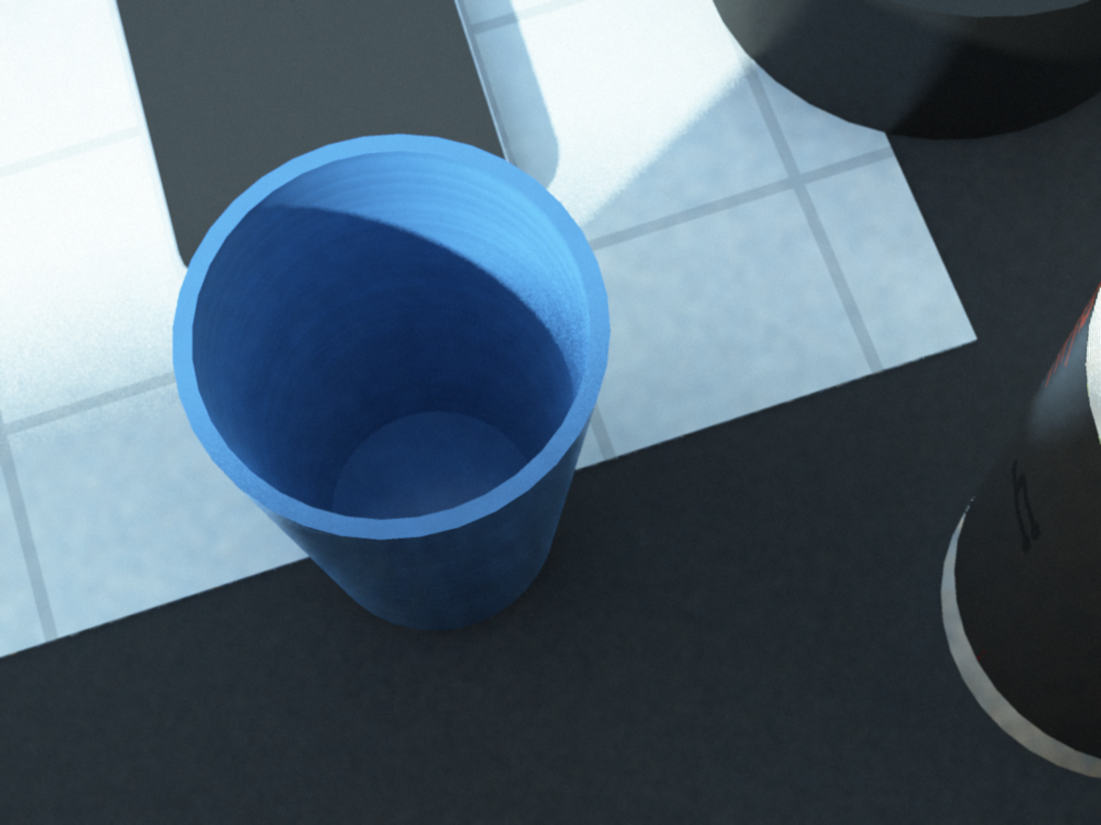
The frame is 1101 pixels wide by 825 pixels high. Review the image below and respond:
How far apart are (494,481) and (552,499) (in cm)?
6.9

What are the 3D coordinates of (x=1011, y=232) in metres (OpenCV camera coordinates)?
(0.095, -0.037, 0.404)

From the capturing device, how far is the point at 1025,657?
0.332 m

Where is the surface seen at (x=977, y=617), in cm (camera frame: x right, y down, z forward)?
(7.6, 3.6, 34.8)

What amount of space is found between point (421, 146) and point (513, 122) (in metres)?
0.110

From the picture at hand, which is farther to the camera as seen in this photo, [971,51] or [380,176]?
[971,51]

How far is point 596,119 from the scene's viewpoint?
1.358 ft

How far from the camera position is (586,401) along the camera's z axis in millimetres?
291

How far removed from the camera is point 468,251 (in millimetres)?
330

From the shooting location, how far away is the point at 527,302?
0.331 metres

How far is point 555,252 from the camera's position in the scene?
0.307 m

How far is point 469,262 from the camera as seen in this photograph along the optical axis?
13.10 inches

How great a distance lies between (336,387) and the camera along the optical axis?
0.362 m

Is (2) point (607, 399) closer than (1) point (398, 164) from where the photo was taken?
No

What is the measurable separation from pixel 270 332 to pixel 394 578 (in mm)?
47

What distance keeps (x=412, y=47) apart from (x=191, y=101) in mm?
47

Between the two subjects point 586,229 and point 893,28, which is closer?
point 893,28
